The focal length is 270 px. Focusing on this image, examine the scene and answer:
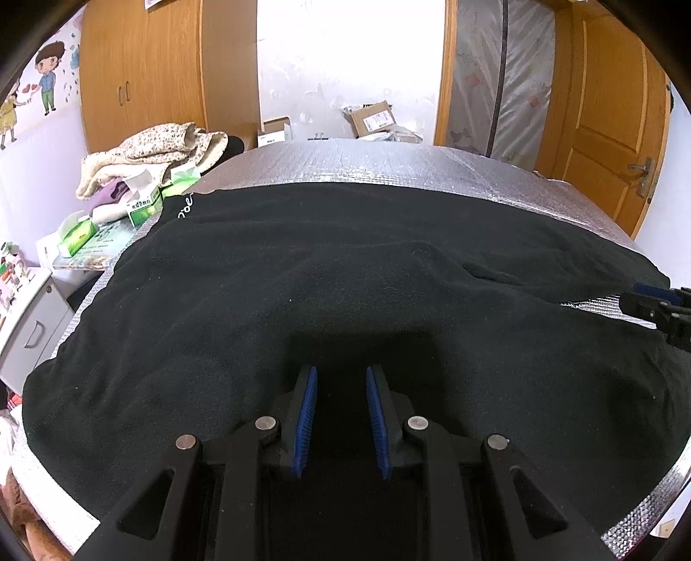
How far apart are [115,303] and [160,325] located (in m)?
0.060

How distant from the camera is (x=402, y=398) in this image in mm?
92

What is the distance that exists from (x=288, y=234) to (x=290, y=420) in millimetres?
151

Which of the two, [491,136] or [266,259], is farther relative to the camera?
[491,136]

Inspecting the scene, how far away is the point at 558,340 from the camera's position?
5.31 inches

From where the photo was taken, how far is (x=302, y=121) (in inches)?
46.18

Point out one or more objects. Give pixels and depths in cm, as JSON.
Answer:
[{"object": "black trousers", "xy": [345, 276], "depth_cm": 14.3}]

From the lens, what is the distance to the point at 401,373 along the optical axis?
12.5 cm

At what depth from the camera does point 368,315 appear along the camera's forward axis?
137mm

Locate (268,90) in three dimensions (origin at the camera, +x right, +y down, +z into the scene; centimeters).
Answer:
(-39.6, -113.7, 104.2)

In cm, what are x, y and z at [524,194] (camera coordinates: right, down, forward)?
(30.4, -18.3, 34.2)

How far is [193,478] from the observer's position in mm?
51

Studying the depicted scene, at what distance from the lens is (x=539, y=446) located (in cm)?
9.3

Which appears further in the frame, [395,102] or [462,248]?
[395,102]

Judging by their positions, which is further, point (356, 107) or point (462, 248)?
point (356, 107)

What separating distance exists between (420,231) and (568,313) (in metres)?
0.145

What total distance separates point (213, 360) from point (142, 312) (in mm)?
73

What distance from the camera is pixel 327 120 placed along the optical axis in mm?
1160
